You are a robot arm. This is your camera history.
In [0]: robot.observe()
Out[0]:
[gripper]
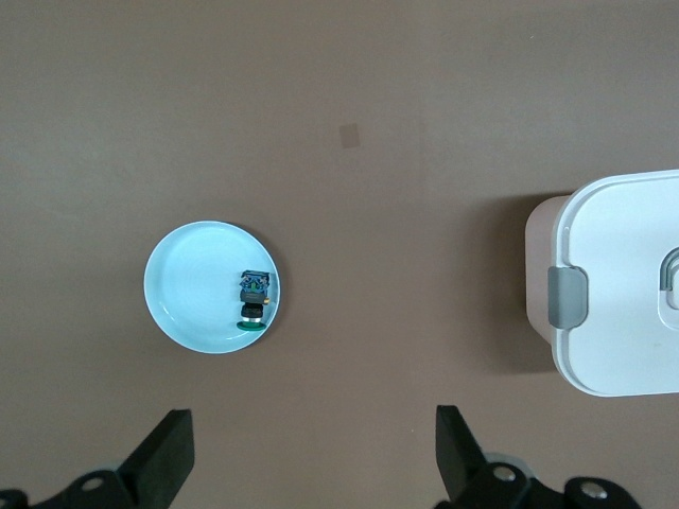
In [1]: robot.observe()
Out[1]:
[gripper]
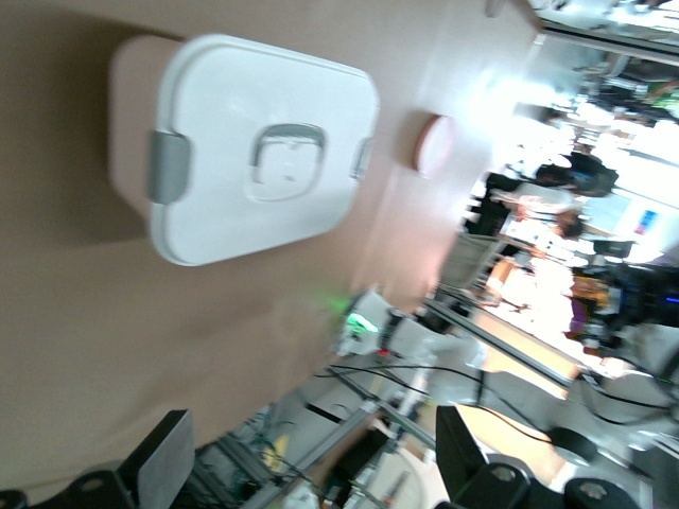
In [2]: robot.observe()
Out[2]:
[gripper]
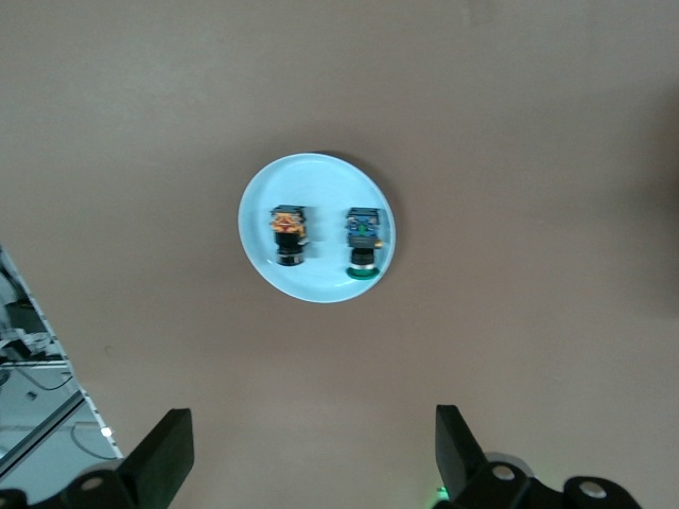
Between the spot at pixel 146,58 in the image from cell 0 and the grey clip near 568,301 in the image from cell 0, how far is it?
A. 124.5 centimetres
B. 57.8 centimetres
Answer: B
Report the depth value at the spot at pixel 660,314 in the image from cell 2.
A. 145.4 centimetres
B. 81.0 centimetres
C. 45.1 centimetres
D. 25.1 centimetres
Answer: C
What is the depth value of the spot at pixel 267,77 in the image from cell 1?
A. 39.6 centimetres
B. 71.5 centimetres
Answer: A
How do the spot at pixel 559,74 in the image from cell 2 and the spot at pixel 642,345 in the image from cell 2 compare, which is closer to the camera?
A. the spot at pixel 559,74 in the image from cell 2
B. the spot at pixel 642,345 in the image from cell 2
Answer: A
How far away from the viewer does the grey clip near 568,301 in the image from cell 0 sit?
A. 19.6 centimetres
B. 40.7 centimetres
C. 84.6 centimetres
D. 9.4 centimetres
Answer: B
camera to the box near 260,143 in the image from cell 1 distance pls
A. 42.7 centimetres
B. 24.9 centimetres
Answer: A
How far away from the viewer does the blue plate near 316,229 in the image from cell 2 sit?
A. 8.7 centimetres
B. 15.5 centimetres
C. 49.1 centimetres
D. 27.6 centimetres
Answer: C
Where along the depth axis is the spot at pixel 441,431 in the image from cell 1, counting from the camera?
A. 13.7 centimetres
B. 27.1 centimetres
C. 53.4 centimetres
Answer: A
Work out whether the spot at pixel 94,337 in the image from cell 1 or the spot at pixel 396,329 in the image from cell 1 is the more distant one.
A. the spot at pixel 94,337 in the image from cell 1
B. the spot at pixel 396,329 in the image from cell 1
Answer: B
